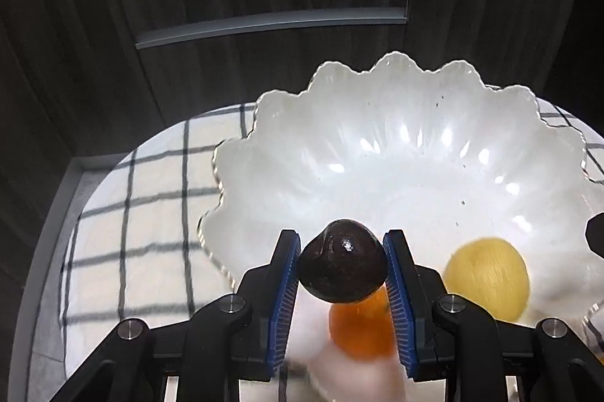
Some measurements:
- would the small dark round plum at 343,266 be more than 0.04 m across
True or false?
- False
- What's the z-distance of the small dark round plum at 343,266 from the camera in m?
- Somewhere near 0.10 m.
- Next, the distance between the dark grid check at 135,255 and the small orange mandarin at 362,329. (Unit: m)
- Close to 0.19 m.
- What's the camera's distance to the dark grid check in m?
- 0.24 m or so.
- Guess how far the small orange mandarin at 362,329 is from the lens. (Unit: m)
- It's about 0.17 m away.
